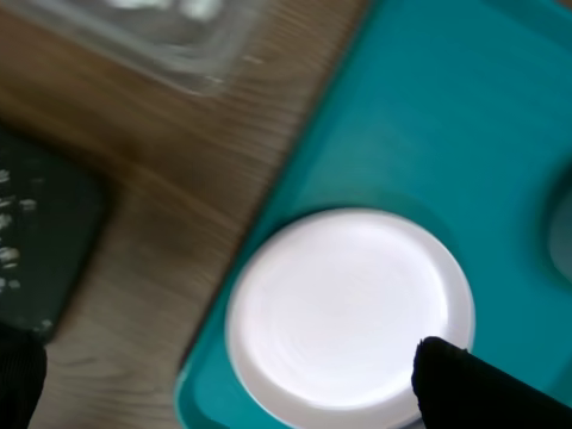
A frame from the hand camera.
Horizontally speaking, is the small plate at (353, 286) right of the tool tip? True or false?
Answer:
True.
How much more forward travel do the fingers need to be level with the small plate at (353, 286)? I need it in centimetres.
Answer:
Ignoring sideways offset, the small plate at (353, 286) is ahead of the fingertips along the gripper's pointing direction by 18.2 cm.
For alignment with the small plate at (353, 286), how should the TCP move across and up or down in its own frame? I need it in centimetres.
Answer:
The alignment correction needed for the small plate at (353, 286) in the gripper frame is 9.7 cm right and 11.4 cm down.
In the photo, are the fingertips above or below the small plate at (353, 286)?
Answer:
In the photo, the fingertips are below the small plate at (353, 286).
